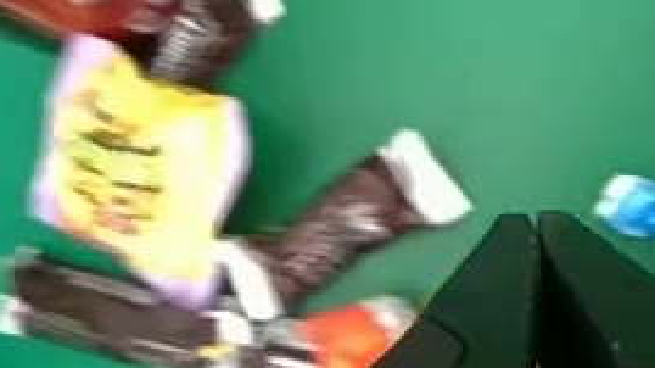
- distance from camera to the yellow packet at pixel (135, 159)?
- 0.247 metres
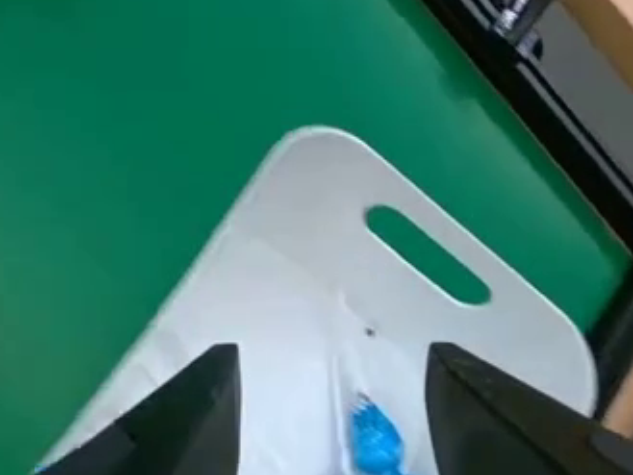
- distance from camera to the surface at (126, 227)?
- 0.247 metres
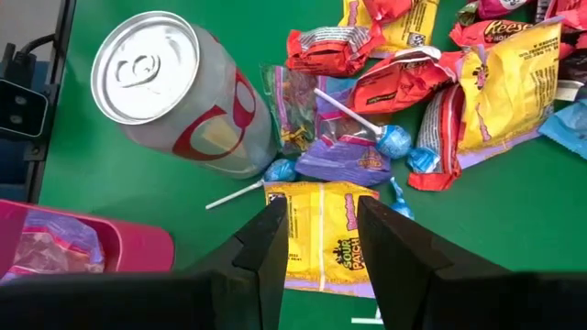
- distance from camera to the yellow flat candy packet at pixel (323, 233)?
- 0.203 metres
